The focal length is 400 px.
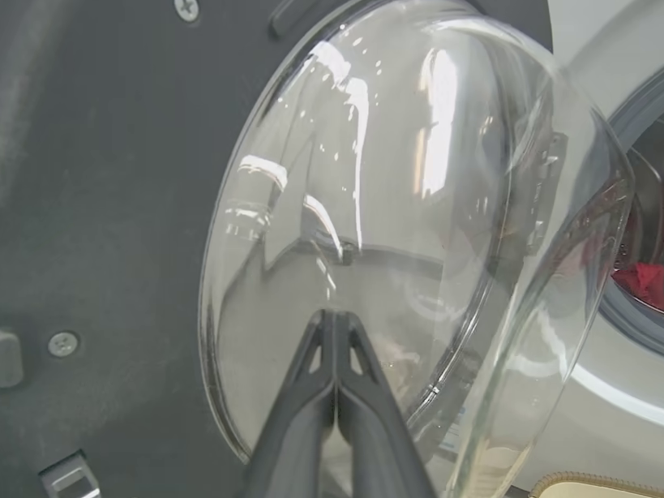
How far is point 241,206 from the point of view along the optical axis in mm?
123

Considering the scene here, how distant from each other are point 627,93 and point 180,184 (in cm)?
41.7

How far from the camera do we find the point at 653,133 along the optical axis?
0.355m

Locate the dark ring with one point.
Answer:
[27, 215]

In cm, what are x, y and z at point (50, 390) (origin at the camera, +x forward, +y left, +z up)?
(9.5, 7.0, -3.5)

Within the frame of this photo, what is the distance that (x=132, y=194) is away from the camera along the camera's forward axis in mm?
102

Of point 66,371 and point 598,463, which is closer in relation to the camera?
point 66,371

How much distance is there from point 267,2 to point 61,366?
11.2 centimetres

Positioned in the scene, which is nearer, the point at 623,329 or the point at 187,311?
the point at 187,311

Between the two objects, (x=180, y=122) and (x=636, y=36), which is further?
(x=636, y=36)

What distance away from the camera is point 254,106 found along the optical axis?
0.397ft

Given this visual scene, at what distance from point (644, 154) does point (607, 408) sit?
0.291m

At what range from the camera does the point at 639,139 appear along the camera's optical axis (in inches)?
14.20

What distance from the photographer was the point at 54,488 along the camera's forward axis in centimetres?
10.1

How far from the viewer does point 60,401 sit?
9.6 cm

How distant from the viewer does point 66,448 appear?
9.9cm

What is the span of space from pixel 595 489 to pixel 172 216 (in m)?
0.590

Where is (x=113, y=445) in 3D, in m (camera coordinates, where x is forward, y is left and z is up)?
(0.108, 0.062, -0.056)
